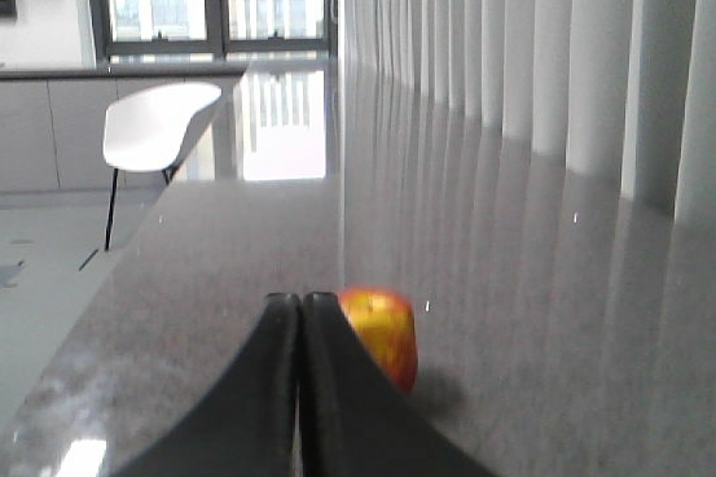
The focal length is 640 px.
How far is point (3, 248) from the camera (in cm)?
332.1
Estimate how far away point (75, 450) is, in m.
0.38
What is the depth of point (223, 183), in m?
1.01
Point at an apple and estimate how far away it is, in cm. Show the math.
Position in the image: (378, 313)
Endpoints: (363, 287), (416, 369)
Span in the image = sqrt((416 - 363)**2 + (369 - 287)**2) = 98 px
Actual span ~ 6.6 cm
Distance = focal length * actual span / span in the image = 640 * 6.6 / 98 = 43.1 cm
